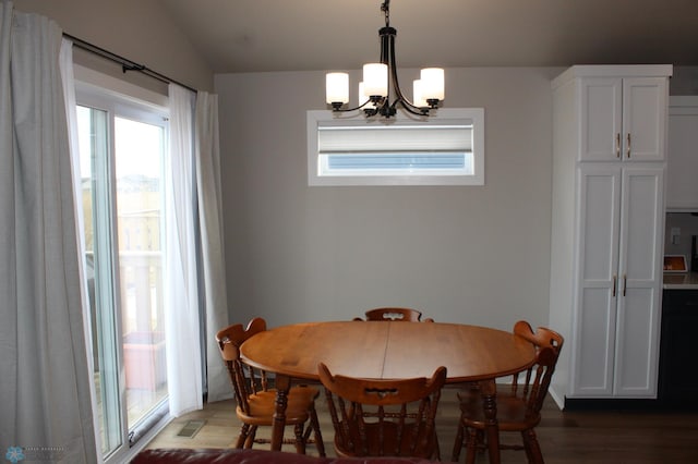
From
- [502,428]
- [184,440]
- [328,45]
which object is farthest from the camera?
[328,45]

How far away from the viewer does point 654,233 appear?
3.79 m

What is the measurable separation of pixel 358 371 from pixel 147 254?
5.97 ft

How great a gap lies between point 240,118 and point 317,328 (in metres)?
2.04

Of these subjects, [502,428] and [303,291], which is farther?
[303,291]

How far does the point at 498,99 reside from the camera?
431 centimetres

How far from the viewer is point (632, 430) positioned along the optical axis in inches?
140

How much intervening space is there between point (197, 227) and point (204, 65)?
125 centimetres

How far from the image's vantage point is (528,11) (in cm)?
364

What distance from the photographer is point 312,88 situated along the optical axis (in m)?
4.40

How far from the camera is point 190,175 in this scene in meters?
3.82

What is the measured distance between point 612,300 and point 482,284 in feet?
3.12

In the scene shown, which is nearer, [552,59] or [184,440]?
[184,440]

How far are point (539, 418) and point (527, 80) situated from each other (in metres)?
2.64

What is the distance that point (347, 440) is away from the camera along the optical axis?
245cm

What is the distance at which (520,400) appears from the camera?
295 centimetres

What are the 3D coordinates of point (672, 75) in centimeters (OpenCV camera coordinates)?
(235, -114, 404)

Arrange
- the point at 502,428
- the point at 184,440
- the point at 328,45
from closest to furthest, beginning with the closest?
the point at 502,428 → the point at 184,440 → the point at 328,45

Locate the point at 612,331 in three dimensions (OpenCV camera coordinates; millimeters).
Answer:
(1818, 689, 3848)

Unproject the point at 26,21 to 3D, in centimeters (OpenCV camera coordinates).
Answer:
(-117, -77, 203)

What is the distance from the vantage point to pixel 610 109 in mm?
3744

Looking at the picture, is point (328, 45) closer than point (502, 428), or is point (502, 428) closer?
point (502, 428)

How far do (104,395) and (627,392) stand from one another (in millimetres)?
3391
